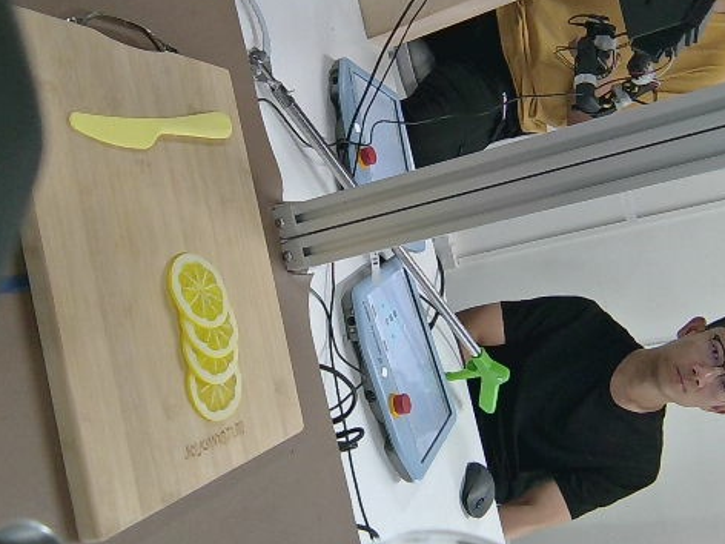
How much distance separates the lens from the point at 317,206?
0.65 metres

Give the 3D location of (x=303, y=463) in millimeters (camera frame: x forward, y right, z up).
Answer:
(648, -53, -173)

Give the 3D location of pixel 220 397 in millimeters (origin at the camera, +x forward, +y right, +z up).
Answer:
(531, -105, -93)

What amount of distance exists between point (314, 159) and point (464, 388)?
582mm

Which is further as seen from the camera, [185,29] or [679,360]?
[679,360]

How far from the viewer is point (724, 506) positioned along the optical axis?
2386mm

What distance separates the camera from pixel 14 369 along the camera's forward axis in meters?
0.41

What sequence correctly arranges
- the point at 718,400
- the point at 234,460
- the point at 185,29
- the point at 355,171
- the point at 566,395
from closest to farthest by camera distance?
the point at 234,460 < the point at 185,29 < the point at 355,171 < the point at 718,400 < the point at 566,395

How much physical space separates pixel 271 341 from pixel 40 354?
0.22 meters

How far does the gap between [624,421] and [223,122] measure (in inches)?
49.21

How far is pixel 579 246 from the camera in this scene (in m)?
2.44

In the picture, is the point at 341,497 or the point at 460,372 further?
the point at 460,372

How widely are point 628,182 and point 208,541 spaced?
0.41 metres

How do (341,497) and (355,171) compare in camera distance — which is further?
(355,171)

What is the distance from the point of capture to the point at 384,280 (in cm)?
106.4

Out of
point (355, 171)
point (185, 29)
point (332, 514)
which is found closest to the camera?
point (185, 29)

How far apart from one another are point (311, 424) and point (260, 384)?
0.10m

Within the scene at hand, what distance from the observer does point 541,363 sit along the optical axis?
158.1 cm

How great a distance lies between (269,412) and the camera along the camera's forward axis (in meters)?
0.59

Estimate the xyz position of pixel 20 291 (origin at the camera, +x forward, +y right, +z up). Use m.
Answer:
(0.422, -0.203, -0.011)

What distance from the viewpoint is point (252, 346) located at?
584 mm

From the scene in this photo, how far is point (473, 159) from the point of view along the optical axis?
591 millimetres

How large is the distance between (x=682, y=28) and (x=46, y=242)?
1.02 m
